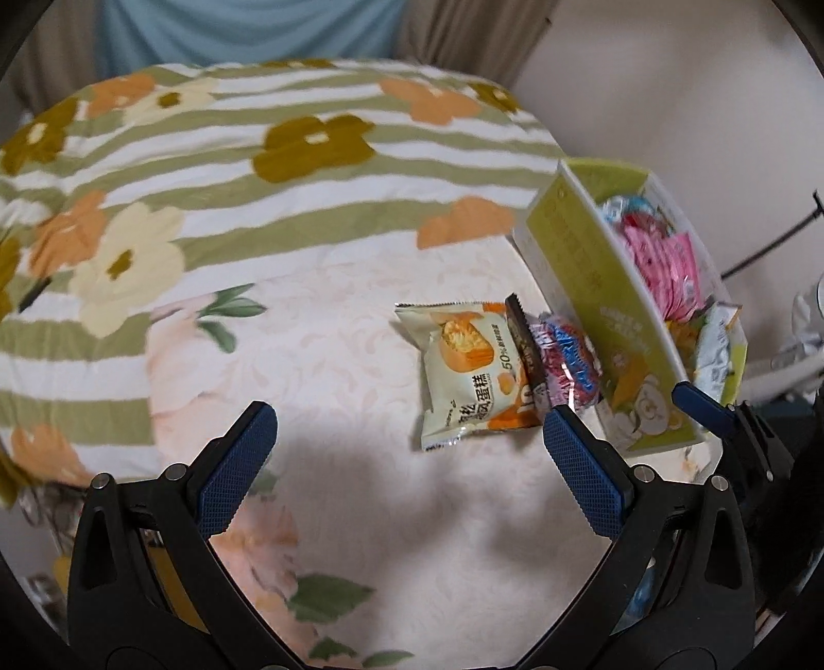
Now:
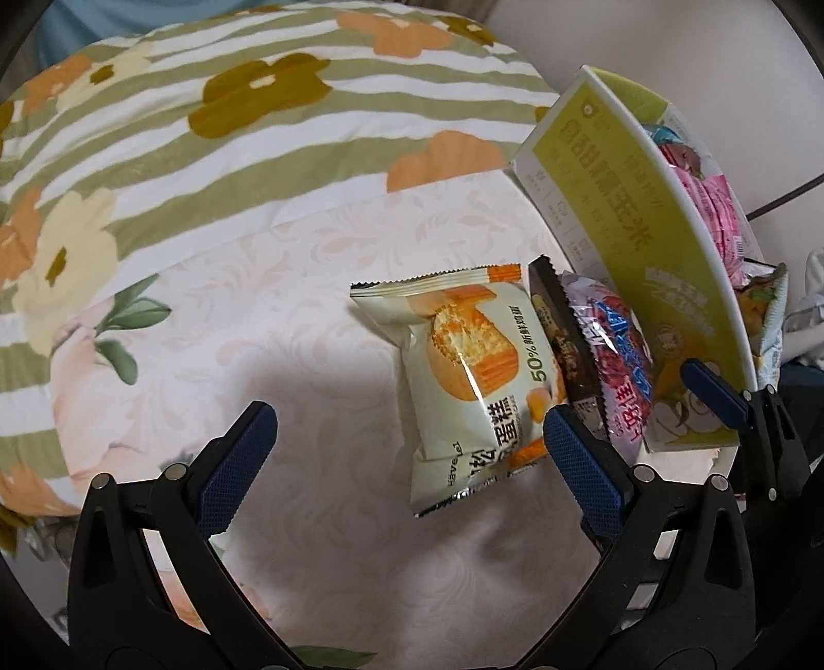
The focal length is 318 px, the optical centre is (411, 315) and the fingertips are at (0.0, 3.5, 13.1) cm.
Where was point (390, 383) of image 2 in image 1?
[414, 372]
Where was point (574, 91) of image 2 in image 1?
[554, 181]
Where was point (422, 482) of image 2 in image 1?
[429, 424]
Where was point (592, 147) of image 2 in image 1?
[563, 221]
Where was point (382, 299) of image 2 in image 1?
[415, 314]
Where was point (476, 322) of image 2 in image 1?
[469, 329]
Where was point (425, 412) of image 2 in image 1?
[434, 383]
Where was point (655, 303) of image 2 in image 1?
[608, 332]
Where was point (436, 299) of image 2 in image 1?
[447, 316]
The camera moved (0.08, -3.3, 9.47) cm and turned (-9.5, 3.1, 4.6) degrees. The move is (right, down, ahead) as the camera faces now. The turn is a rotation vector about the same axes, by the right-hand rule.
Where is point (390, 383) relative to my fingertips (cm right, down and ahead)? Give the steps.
Same point in image 1: (414, 372)
Lens distortion: small
Corrected for the turn = (414, 372) rotated by (9.5, -3.1, -4.6) degrees = (399, 319)
Parallax in y = 319 − 383 = -64 px
Pixels from centre = 319 − 315 = 4 px
Depth = (focal length × move down − pixels from centre × move ahead) / parallax = (318 × (-3.3) − 4 × 9.47) / (-64) = (-1049.4 − 37.88) / (-64) = -1087.28 / (-64) = 17.0 cm
Right of the camera = (x − centre x) × depth / focal length = (390 − 411) × 17.0 / 318 = -1.1 cm
Down from the camera = (y − centre y) × depth / focal length = (383 − 315) × 17.0 / 318 = 3.6 cm
Offset = (right, down, depth) − fingertips = (-1.1, 3.6, 17.0) − (0.0, 3.5, 13.1) = (-1.1, 0.1, 3.9) cm
Would the fingertips close on that exact spot? no
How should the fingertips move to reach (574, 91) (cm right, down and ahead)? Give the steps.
Same point in image 1: (554, 181)
Lens distortion: too large to triangulate
Depth ≈ 15.7 cm
Right of the camera ≈ 11.3 cm
Down from the camera ≈ -15.4 cm
Offset = (right, down, depth) − fingertips = (11.3, -15.4, 15.7) − (0.0, 3.5, 13.1) = (11.3, -18.9, 2.6) cm
Would the fingertips close on that exact spot? no
